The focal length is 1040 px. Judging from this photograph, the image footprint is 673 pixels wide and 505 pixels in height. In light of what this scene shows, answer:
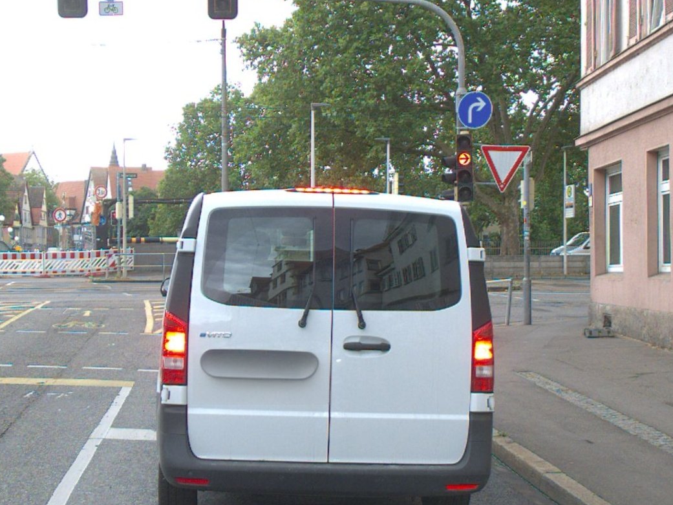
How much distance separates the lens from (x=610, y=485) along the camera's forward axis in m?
7.04

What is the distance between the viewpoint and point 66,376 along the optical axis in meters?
12.3

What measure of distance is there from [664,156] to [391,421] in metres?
12.3

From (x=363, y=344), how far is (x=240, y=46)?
41.1 metres

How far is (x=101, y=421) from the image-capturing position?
9384mm

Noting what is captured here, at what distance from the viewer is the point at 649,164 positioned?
16651 millimetres

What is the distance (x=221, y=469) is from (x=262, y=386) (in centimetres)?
46

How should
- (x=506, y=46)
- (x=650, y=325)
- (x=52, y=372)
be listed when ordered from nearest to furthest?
(x=52, y=372), (x=650, y=325), (x=506, y=46)

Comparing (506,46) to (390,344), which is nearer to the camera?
(390,344)

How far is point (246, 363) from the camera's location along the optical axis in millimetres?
5411

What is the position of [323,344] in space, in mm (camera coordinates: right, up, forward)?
(-69, -459, 5438)

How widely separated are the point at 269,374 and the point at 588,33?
15.8m

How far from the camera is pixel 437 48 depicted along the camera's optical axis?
1808 inches

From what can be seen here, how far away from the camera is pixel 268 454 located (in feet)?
17.7

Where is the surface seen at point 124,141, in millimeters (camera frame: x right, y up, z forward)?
(-8172, 4080, 39809)

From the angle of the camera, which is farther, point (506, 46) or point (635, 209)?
point (506, 46)

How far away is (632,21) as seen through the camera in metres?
17.2

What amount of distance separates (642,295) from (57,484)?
12148mm

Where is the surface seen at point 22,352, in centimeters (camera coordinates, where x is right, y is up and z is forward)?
(-447, -135, 1462)

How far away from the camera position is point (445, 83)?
4602cm

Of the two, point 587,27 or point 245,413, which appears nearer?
point 245,413

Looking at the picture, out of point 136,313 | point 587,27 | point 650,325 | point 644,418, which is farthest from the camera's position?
point 136,313

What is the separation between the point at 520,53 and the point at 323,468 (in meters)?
40.9
